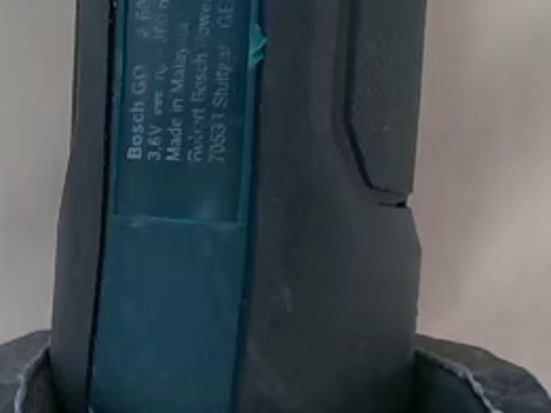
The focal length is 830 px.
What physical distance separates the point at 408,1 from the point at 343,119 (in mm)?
14

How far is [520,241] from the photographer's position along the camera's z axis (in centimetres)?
10.9

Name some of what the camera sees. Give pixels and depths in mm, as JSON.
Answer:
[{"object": "electric screwdriver", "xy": [243, 180], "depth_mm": 72}]

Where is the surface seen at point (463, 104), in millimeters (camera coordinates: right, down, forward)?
(23, -13, 108)

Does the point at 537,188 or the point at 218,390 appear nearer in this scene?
the point at 218,390

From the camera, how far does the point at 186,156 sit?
0.238ft

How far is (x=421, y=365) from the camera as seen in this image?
85 millimetres

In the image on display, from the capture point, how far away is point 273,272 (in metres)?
0.07

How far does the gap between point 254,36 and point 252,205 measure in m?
0.01

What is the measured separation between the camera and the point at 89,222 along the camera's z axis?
7.6 cm

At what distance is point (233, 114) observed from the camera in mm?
72

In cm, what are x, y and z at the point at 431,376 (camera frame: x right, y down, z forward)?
(1.5, 1.7, 8.3)

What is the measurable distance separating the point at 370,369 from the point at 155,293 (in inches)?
0.85

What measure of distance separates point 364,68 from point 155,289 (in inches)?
1.07

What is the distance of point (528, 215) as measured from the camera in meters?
0.11

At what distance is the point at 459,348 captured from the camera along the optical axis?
8.6cm

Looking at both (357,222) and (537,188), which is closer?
(357,222)
